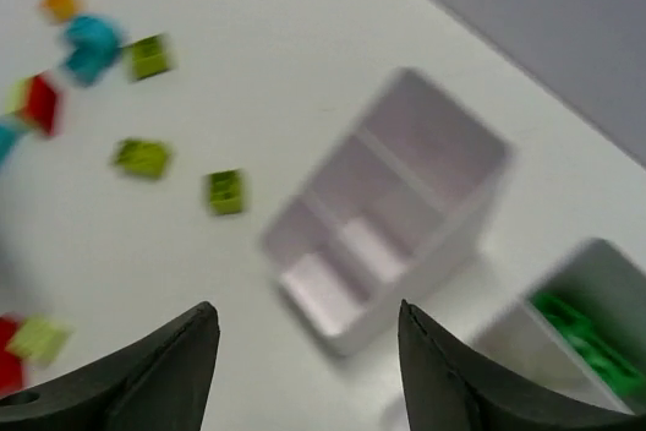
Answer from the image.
After turning the printed photo 360 degrees, which side of the small lime brick seen at (40, 338) is the green lego seen at (225, 185) on, right or left? Answer: Right.
To get rid of the small lime brick seen at (40, 338) with a single half-width crop, which side should I cut away, right or left? Answer: Left.
Suppose the wrist-camera picture is spun 180 degrees. Of the green lego seen at (225, 185) or the small lime brick seen at (40, 338), which ends up closer to the image's bottom? Answer: The green lego.
Suppose the image is rotated 180 degrees. Which of the green lego seen at (225, 185) or the small lime brick seen at (40, 338) would end up nearer the top edge? Answer: The small lime brick.
